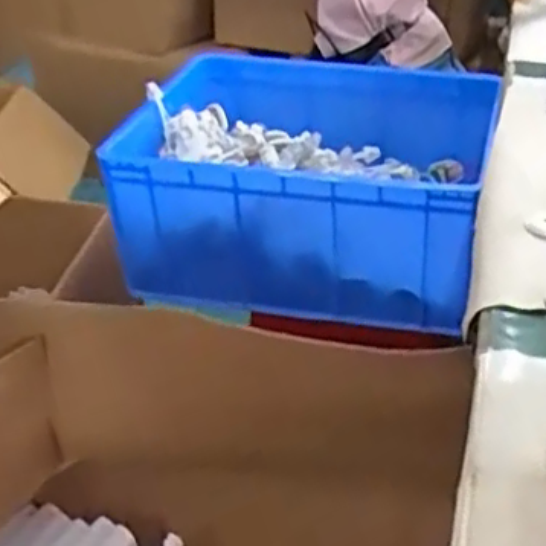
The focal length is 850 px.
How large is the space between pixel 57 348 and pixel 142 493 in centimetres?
28.7

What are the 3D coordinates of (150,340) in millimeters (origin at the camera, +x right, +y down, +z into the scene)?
(-144, 80, 1012)

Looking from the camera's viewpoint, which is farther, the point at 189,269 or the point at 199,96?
the point at 199,96

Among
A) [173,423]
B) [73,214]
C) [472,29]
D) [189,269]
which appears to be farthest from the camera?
[472,29]

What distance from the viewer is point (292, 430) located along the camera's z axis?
1.114 meters

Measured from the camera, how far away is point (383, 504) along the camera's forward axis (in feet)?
3.803

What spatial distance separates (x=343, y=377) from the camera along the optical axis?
103.4cm

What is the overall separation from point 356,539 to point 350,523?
29 mm

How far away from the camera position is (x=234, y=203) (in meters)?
1.147

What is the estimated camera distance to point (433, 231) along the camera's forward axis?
1.076 m

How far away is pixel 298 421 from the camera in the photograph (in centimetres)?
110.1

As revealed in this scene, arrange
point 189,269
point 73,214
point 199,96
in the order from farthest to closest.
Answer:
point 73,214 → point 199,96 → point 189,269

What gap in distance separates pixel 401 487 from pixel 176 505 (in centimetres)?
32.1

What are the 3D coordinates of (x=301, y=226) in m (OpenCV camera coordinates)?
(0.039, -0.063, 1.162)

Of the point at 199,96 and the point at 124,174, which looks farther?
the point at 199,96

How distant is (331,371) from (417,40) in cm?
81.8

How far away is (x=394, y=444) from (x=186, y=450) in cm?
27.9

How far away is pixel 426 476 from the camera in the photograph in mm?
1114

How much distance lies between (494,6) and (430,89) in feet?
3.518

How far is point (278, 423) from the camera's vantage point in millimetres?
1108

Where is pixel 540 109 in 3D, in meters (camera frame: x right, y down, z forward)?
(0.349, -0.214, 1.095)

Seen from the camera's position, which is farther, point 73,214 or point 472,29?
point 472,29

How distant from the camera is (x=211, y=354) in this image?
1032 mm
